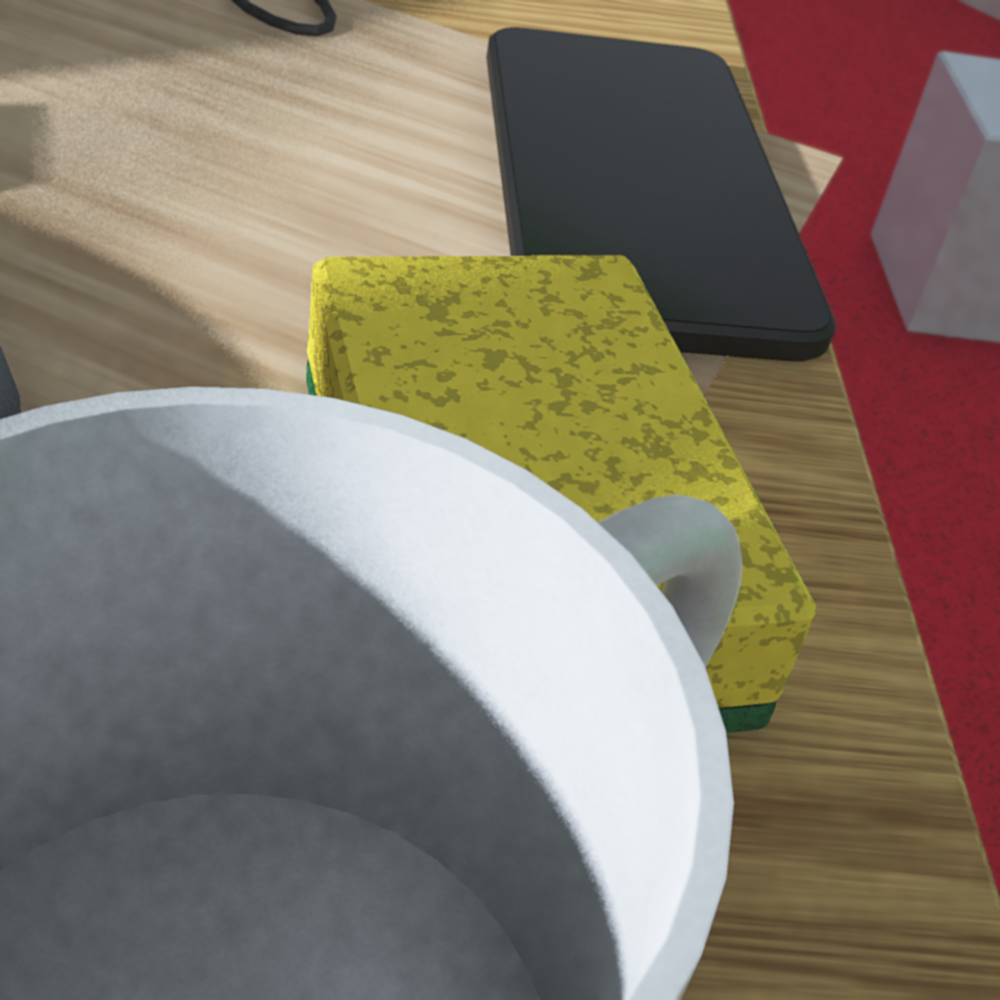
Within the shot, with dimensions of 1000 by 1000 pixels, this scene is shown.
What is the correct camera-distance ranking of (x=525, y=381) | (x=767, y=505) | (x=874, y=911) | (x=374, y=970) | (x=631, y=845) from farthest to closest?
1. (x=767, y=505)
2. (x=525, y=381)
3. (x=874, y=911)
4. (x=374, y=970)
5. (x=631, y=845)

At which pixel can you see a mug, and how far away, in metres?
(346, 713), 0.186 metres

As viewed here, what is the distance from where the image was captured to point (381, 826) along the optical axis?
20.0 cm

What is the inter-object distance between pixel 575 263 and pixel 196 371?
0.079 metres

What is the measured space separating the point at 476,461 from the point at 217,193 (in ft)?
0.664

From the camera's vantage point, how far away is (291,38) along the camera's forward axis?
0.399 m

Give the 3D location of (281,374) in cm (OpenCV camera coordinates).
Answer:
(-4.5, -2.6, 28.1)

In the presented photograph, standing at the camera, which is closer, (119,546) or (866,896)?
(119,546)

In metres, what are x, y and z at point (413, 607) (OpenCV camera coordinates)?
(-0.011, 0.013, 0.169)

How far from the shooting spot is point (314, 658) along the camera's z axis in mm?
180

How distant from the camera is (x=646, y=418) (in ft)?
0.783

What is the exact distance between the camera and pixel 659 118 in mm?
375

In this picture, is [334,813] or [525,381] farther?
[525,381]

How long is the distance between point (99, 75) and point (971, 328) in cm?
153.3

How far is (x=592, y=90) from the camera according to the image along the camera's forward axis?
1.255 ft

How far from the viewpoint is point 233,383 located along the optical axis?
277 millimetres

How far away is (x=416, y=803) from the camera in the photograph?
19.2 cm

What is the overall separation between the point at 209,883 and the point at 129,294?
0.148 m
